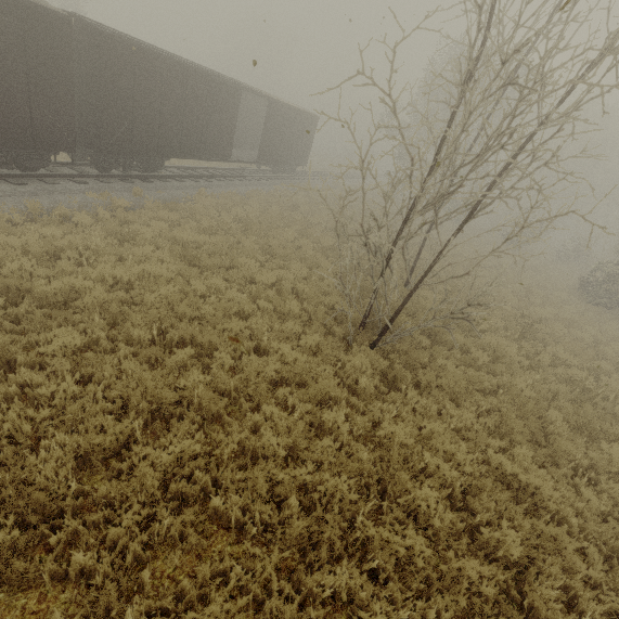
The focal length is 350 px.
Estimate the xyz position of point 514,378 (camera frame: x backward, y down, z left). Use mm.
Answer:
(-9365, 1847, -5438)

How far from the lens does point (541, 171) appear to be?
30549mm

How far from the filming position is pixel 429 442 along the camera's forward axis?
6.52m

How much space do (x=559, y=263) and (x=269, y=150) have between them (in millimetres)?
25633

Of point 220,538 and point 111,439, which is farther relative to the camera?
point 111,439

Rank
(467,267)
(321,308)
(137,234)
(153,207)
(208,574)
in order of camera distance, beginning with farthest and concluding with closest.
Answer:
(467,267) > (153,207) > (137,234) > (321,308) > (208,574)

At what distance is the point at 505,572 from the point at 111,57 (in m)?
16.2

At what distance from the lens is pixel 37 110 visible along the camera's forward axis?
32.7 feet

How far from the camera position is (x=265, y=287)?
946cm

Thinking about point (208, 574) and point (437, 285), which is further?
point (437, 285)

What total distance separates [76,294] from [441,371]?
8.63 m

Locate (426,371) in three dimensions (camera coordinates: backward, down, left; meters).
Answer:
(-8.47, 1.50, -2.82)

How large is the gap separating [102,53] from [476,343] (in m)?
14.9

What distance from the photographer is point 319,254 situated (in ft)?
45.7

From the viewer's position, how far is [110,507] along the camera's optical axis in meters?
4.19

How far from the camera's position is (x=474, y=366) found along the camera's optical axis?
9284 millimetres

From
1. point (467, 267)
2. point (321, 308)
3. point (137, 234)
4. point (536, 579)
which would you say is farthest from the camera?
point (467, 267)

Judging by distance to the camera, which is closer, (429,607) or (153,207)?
(429,607)

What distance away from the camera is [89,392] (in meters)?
5.08

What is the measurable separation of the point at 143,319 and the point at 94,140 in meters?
9.49
